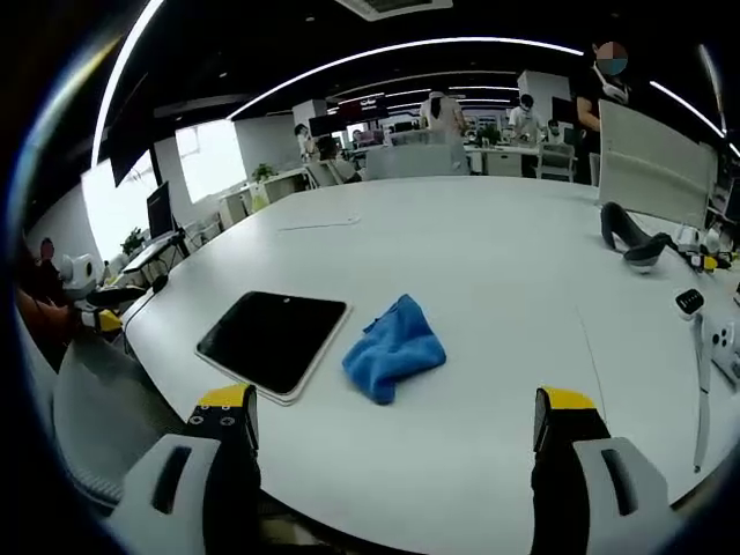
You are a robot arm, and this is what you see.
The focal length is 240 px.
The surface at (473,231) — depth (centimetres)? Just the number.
48.6
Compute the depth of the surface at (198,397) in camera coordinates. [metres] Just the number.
0.221
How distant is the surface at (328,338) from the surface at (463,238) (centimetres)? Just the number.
32.7
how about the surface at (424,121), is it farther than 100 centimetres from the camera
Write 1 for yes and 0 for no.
1
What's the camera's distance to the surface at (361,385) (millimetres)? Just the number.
218
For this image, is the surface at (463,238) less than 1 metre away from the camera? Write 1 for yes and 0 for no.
1
